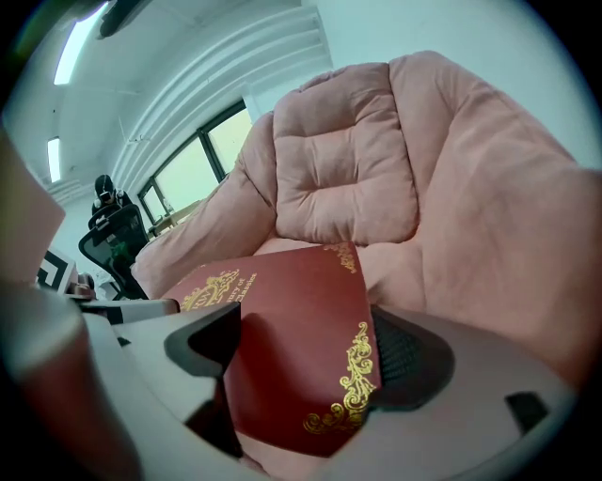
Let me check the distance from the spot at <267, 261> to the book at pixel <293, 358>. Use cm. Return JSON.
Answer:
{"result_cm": 8.3}
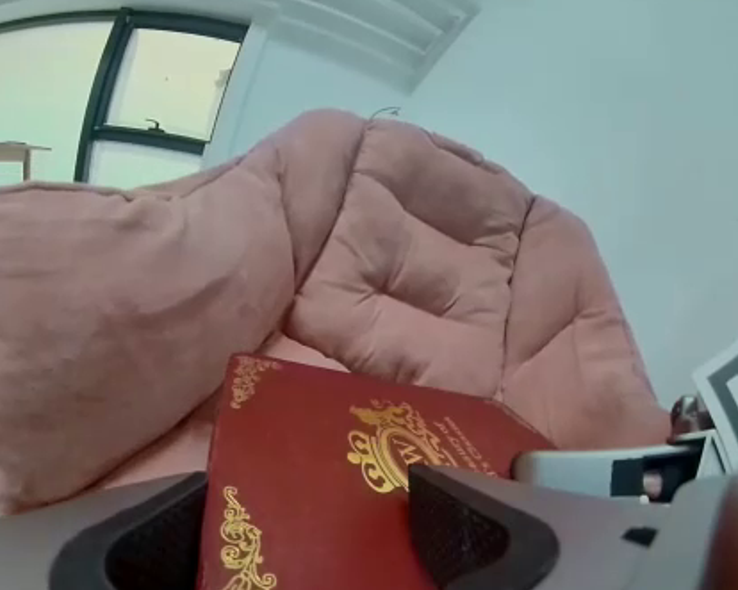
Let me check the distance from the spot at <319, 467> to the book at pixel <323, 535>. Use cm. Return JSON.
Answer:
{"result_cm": 2.9}
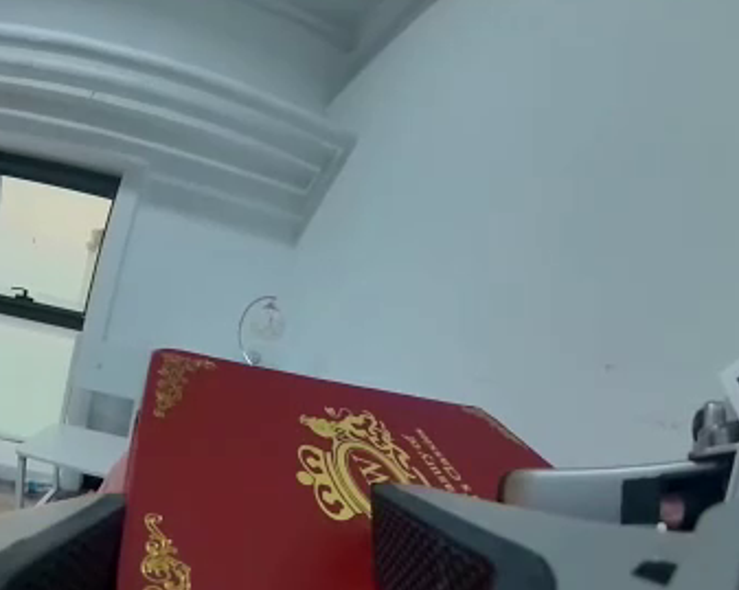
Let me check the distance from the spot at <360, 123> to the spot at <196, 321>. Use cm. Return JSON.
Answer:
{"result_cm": 128.8}
